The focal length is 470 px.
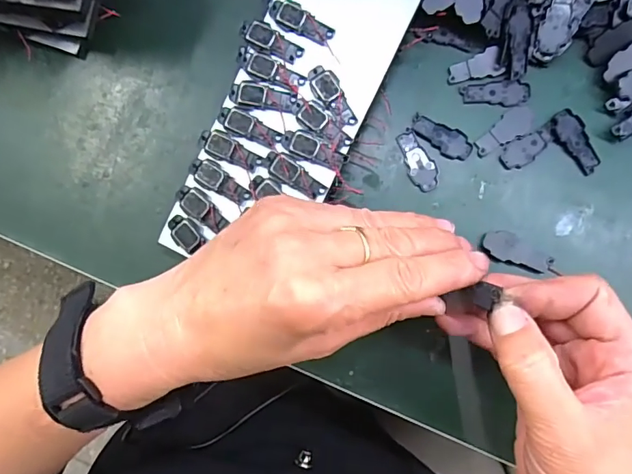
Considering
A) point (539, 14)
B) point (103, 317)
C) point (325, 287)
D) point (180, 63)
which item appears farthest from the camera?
point (180, 63)

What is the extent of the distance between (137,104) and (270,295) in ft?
0.652

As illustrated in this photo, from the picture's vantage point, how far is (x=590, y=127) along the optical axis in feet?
0.909

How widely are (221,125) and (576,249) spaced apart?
0.732ft

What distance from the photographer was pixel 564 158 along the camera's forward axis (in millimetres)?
280

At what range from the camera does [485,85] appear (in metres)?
0.286

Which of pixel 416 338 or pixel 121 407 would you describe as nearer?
pixel 121 407

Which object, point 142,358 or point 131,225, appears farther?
point 131,225

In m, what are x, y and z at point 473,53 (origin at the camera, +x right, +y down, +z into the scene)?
(0.097, -0.113, 0.288)

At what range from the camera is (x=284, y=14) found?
0.278 metres

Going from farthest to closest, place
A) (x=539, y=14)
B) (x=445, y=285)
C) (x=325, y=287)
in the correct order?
(x=539, y=14) > (x=445, y=285) > (x=325, y=287)

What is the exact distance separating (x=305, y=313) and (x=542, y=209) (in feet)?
0.597

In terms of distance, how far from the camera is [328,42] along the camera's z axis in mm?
278

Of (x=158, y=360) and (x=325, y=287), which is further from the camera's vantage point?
(x=158, y=360)

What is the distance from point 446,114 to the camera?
28.7 centimetres

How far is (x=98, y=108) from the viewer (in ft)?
1.019

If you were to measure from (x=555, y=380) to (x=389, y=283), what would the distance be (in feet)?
0.254

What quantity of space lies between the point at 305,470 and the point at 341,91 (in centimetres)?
25.5

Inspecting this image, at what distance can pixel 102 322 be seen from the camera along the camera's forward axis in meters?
0.219

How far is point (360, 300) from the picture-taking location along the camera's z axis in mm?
179

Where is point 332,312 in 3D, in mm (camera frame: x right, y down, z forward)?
(6, 28, 175)

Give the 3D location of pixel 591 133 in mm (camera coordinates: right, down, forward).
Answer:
(163, -61, 278)

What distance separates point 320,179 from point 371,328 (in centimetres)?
10.1
